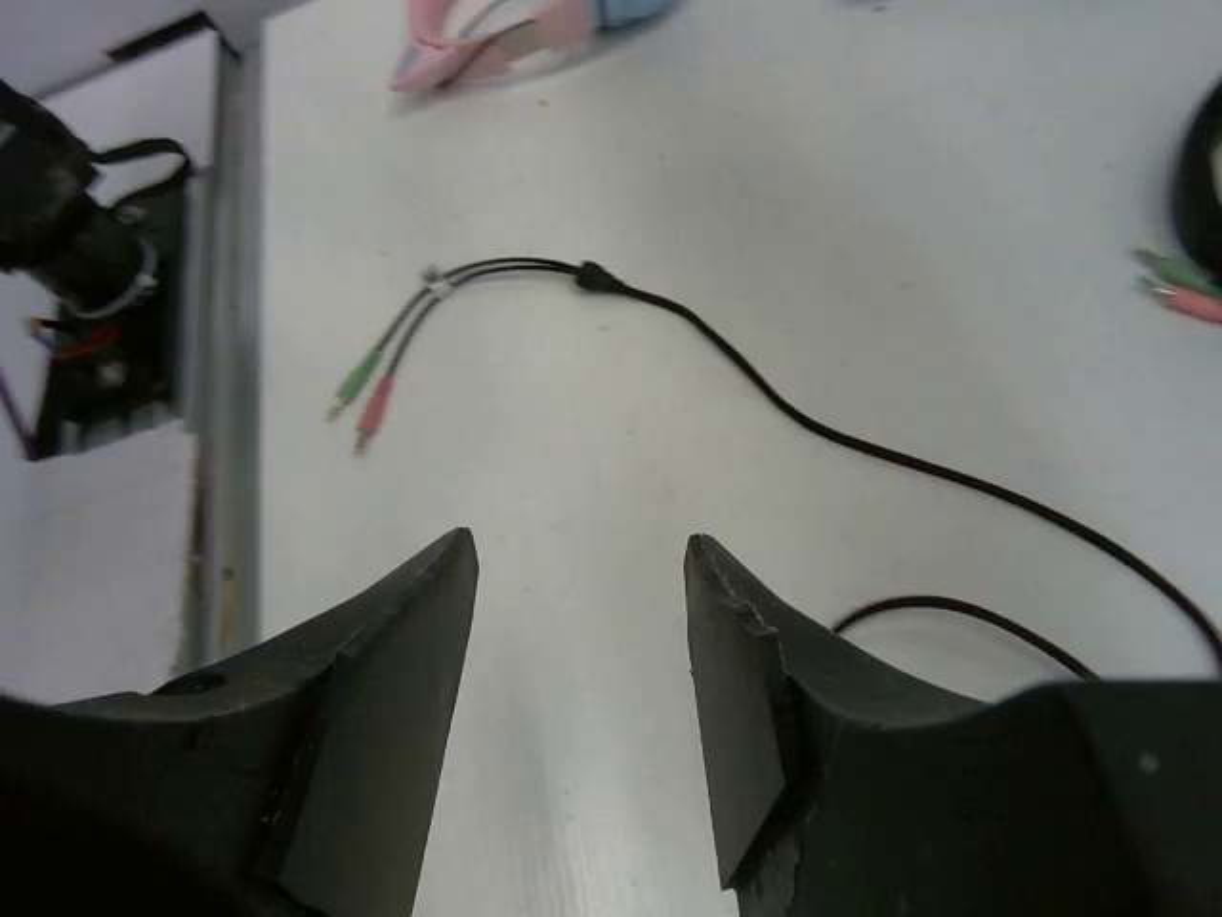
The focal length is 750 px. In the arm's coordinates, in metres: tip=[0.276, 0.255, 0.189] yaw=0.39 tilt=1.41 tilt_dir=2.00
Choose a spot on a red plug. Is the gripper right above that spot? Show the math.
Red plug: pixel (373, 413)
Spot straight below the gripper: (684, 724)
Gap right in the picture ≈ -0.161 m
Gap up in the picture ≈ 0.166 m
Picture right, in the arm's axes = (cos(yaw), sin(yaw)) = (cos(0.39), sin(0.39)) = (0.925, 0.380)
Picture up, in the arm's axes = (-sin(yaw), cos(yaw)) = (-0.380, 0.925)
Move = gap right × picture right + gap up × picture up = -0.161 × (0.925, 0.380) + 0.166 × (-0.380, 0.925) = (-0.212, 0.092) m
Target = tip + move = (0.276, 0.255) + (-0.212, 0.092) = (0.064, 0.347) m
Length of the move = √((-0.212)² + 0.092²) = 0.231 m
Lined up (within 0.02 m)? 0.231 ≥ 0.02, so no
